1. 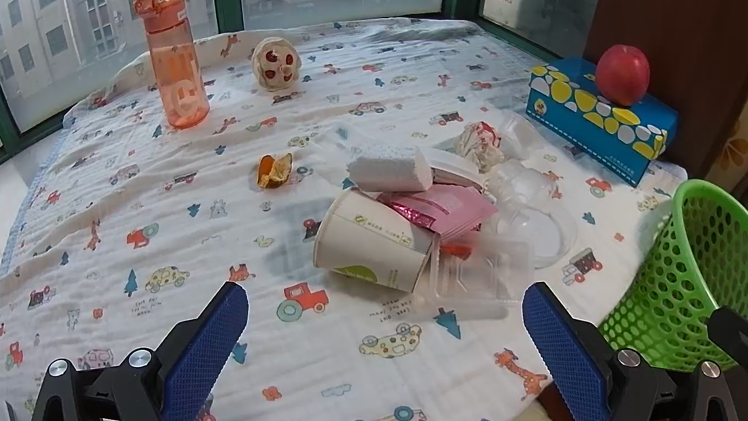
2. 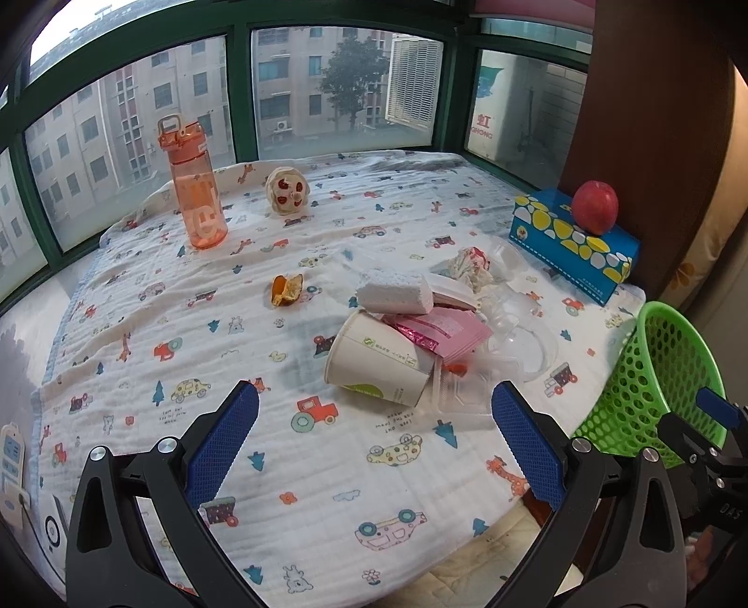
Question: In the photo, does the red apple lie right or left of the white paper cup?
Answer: Right.

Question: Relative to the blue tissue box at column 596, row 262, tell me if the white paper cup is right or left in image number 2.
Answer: Left.

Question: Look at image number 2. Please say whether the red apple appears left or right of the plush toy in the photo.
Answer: Right.

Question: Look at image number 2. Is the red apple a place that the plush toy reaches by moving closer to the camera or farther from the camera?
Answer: Closer.

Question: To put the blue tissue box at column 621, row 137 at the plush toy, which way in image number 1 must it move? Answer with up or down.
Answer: Up.

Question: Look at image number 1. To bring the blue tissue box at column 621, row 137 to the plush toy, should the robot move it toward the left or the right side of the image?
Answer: Left.

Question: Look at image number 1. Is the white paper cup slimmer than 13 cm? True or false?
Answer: True.

